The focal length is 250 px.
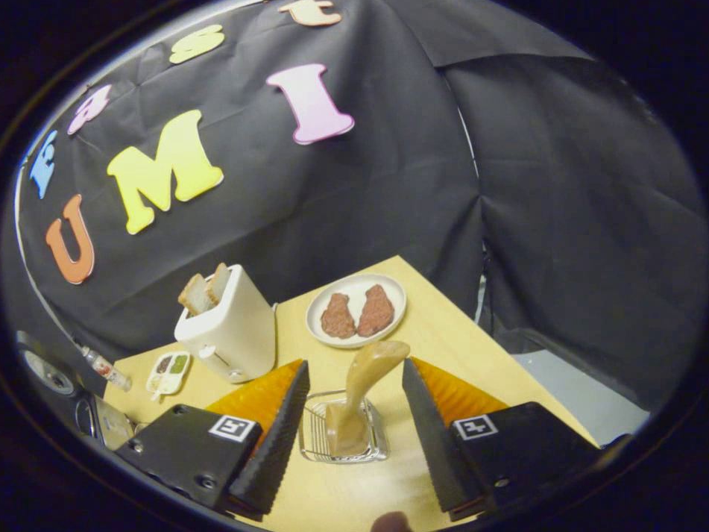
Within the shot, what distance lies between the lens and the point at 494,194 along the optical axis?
70.7 cm

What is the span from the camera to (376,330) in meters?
0.40

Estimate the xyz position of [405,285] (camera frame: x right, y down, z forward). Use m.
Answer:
(0.109, 0.047, 0.507)

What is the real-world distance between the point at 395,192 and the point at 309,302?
1.457ft

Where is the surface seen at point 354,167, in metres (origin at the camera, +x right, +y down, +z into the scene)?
(0.001, -0.317, 0.632)

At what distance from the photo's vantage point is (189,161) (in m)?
0.49

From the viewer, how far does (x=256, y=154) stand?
544 mm

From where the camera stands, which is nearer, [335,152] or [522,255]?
[335,152]

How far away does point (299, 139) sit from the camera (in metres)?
0.56

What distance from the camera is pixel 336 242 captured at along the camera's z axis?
0.70m

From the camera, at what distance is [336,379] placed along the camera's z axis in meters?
0.34

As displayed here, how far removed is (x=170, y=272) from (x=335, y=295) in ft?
1.69

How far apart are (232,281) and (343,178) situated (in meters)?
0.43

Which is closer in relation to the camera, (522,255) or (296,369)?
(296,369)

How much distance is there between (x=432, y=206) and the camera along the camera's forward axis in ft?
2.44

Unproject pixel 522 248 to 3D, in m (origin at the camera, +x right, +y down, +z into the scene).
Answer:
(0.600, -0.075, 0.702)

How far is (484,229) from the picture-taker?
32.95 inches

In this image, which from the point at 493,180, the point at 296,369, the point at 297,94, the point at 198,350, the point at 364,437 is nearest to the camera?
the point at 296,369

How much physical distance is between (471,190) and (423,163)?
0.740 feet

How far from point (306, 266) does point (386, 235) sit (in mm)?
269

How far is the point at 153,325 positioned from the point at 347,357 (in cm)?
71.2

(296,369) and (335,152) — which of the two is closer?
(296,369)

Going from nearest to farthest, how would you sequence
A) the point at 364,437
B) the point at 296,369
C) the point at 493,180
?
the point at 296,369 → the point at 364,437 → the point at 493,180
